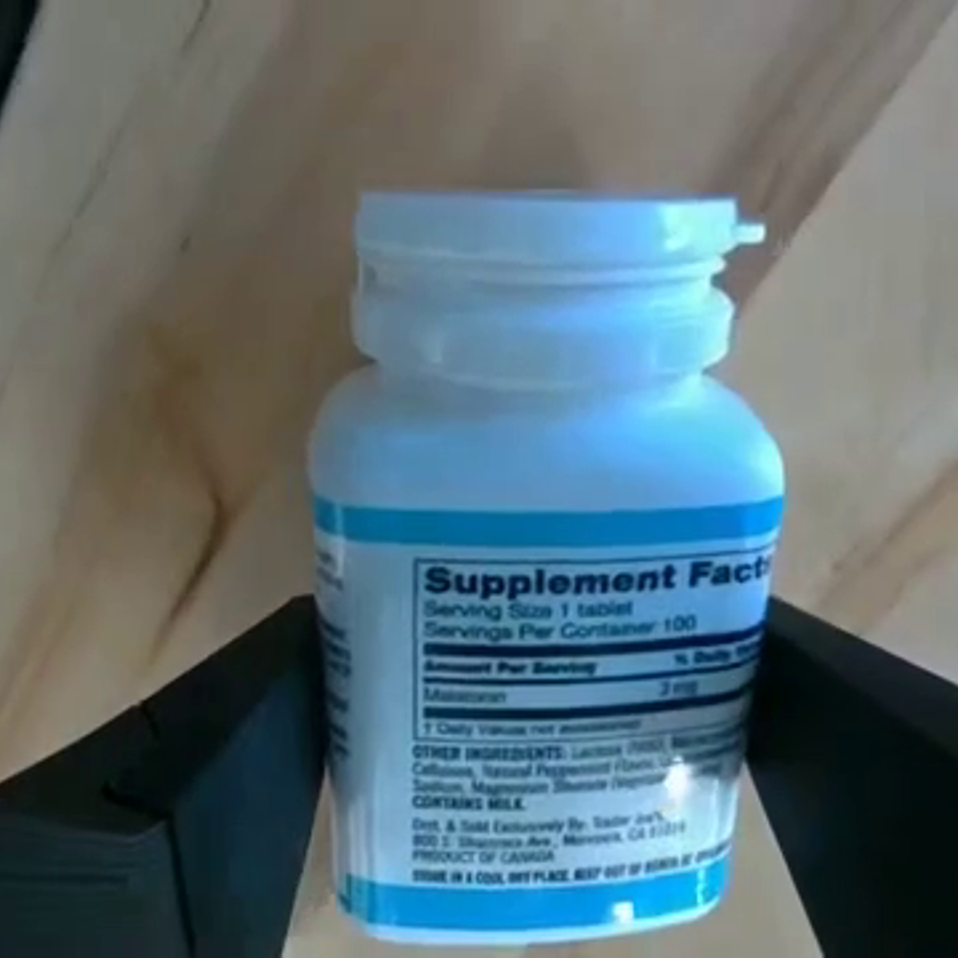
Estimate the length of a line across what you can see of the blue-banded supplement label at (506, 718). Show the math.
Real size ≈ 4.2 cm
Opposite edges: (331, 718), (743, 718)
Apparent size = 743 - 331 = 412 px
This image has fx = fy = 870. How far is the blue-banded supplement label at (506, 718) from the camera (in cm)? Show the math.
Depth = focal length · real size / apparent size = 870 · 4.2 / 412 = 8.9 cm
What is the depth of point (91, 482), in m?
0.122
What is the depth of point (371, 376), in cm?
8.7
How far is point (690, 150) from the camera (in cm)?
10.0
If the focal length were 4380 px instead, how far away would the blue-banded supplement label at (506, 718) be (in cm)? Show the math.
Depth = focal length · real size / apparent size = 4380 · 4.2 / 412 = 44.7 cm
